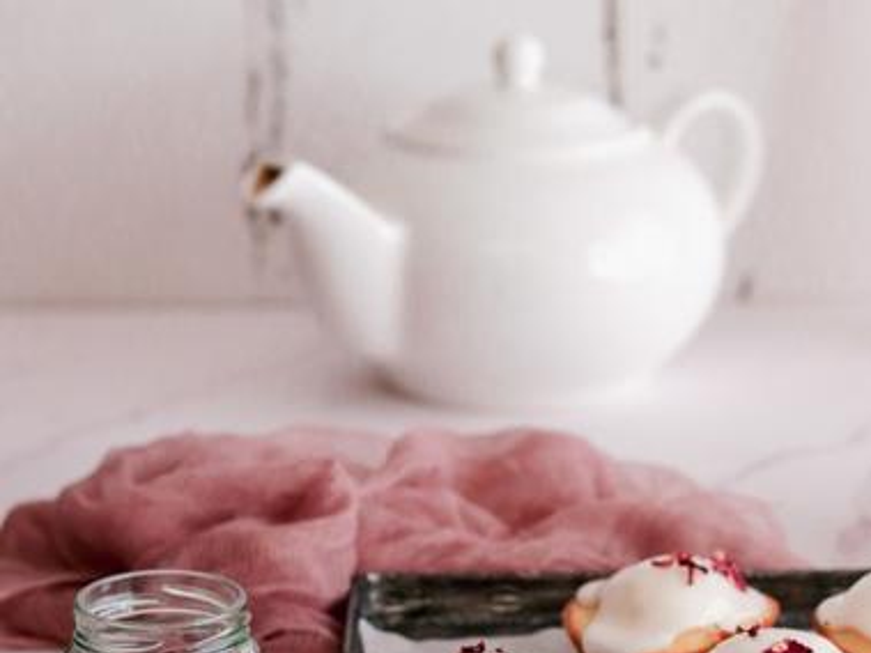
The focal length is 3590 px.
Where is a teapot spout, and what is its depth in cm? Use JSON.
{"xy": [338, 254], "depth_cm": 153.2}
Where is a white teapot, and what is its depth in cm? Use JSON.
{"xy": [518, 240], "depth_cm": 152.5}
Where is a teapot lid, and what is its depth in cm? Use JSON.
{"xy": [518, 113], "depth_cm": 153.8}
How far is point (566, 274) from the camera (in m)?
1.53
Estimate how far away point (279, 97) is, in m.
1.70
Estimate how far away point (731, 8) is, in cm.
170.1
